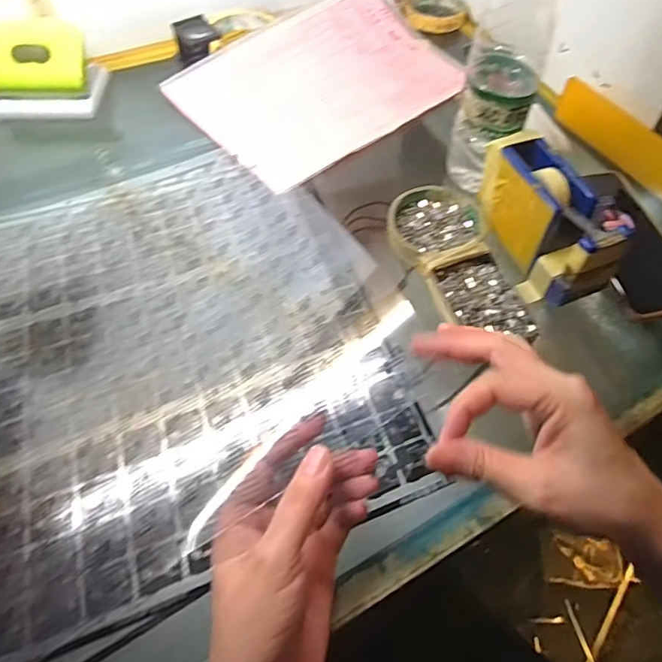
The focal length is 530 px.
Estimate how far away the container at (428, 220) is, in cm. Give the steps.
Endpoints: (386, 227), (481, 227)
True size: about 8.4 cm
Size in the image = 481 - 386 = 95 px
Depth = focal length * true size / size in the image = 530 * 8.4 / 95 = 46.9 cm
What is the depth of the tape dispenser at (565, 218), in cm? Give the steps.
Endpoints: (485, 152), (615, 273)
True size: about 14.6 cm
Size in the image = sqrt((615 - 485)^2 + (273 - 152)^2) = 178 px
Depth = focal length * true size / size in the image = 530 * 14.6 / 178 = 43.5 cm
